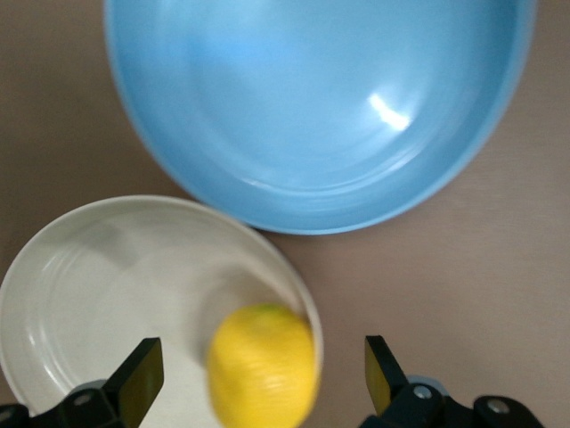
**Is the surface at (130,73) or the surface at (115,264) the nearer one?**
The surface at (130,73).

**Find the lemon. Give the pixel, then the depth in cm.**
(264,364), 16.9 cm

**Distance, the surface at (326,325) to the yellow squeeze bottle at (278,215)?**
No yellow squeeze bottle in view, so I can't say.

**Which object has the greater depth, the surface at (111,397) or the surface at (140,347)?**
The surface at (140,347).

